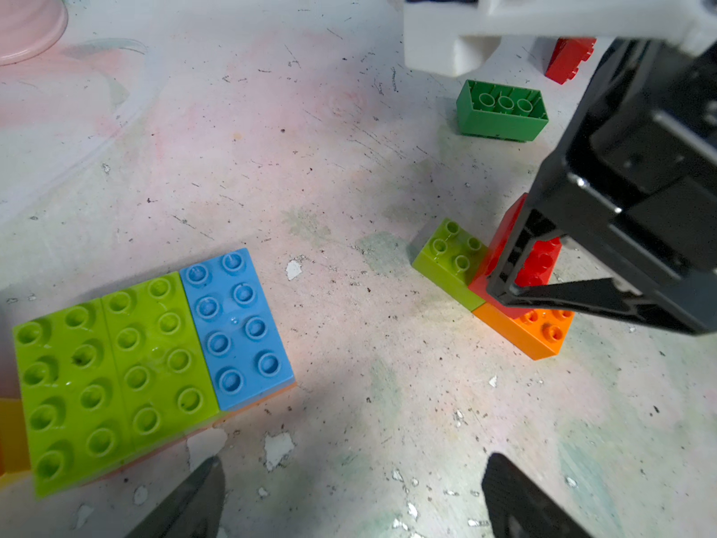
- Does the hand have to go higher or lower in its camera image to point at the green brick at pixel column 449, row 258?
- Up.
- Where do I need to move, side to side and up and down, to be pointing at the red lego brick at pixel column 572, row 53, in inches?
- You'd go 7.4 inches to the right and 5.5 inches up.
- How far is it, along the gripper's heading, from the fingertips to the orange brick at pixel column 536, row 331, in inches?
- 3.1 inches from the fingertips.
- What left-right shift would put the TCP in line with the orange brick at pixel column 536, row 331, in inches?
- Maybe 4.1 inches to the right.
